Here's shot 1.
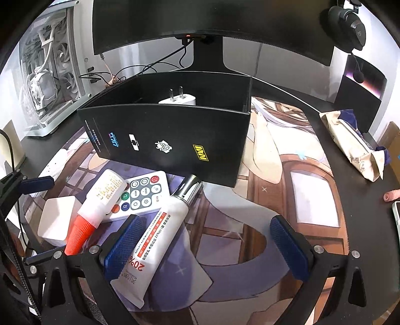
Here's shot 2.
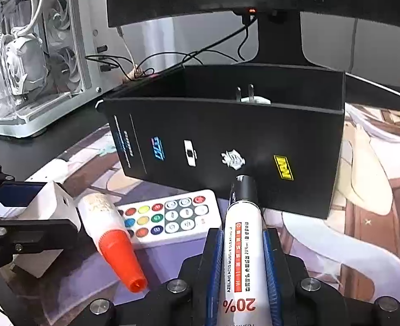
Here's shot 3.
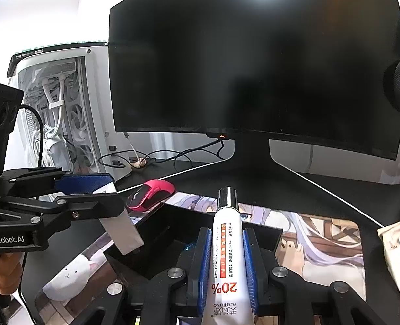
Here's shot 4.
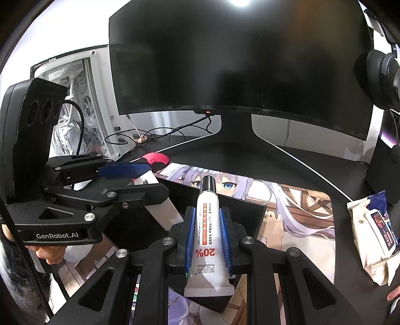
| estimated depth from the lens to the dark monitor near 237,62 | 19.4 centimeters |
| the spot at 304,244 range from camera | 16.9 centimeters |
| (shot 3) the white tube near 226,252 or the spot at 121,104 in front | the white tube near 226,252 |
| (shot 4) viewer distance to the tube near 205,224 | 10.2 centimeters |
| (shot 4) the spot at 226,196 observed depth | 17.3 centimeters |
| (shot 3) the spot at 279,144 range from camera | 48.0 centimeters |
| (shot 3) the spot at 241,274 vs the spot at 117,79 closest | the spot at 241,274 |
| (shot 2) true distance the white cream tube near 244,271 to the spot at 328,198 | 7.6 centimeters |
